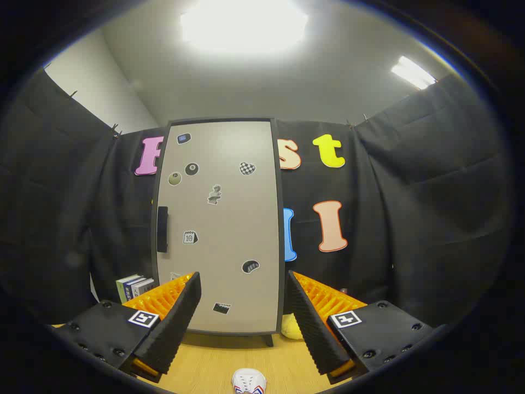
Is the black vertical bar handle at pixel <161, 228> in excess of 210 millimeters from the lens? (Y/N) Y
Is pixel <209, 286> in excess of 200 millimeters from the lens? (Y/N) Y
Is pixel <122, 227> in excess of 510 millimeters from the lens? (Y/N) Y
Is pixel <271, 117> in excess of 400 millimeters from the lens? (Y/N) Y
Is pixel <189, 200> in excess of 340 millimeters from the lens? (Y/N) Y
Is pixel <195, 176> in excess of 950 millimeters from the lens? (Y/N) N
